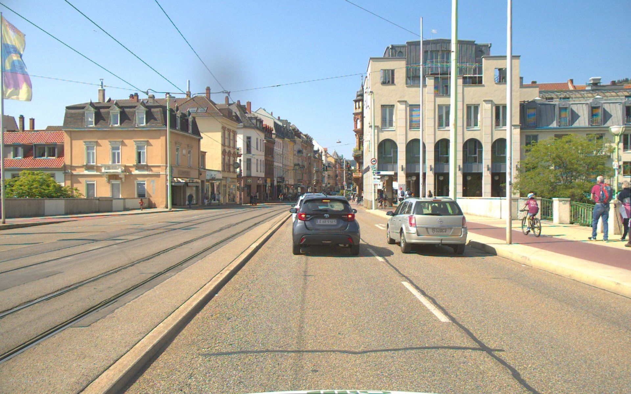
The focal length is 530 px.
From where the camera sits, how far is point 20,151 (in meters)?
59.9

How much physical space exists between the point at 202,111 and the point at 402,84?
35.8 m

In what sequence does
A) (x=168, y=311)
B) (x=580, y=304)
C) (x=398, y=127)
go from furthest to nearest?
1. (x=398, y=127)
2. (x=580, y=304)
3. (x=168, y=311)

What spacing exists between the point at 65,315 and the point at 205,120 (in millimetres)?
71307

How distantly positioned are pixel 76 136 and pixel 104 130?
333cm

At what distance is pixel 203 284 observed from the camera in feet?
27.5

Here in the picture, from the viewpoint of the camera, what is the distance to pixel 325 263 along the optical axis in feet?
39.2

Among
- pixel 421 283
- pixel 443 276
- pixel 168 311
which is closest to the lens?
pixel 168 311

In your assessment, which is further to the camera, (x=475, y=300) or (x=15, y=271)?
(x=15, y=271)

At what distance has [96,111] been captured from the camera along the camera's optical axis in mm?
56641

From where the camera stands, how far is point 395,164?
54.1 metres

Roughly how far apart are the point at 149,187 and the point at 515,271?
165ft

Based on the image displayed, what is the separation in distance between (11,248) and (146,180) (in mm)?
42011

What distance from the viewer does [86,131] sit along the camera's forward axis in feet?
186

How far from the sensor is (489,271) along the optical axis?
10.9m

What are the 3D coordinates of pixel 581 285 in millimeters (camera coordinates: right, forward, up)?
(4550, 9260, -1524)

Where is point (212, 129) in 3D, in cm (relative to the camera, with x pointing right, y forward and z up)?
(-1545, 7547, 870)

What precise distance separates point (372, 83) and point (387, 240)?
37.7 meters

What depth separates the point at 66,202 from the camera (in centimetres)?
3983

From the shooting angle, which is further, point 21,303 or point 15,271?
point 15,271

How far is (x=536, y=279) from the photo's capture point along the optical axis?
997 centimetres

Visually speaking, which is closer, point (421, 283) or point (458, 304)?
point (458, 304)

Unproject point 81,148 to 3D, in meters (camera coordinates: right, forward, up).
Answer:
(-25.57, 56.84, 4.62)
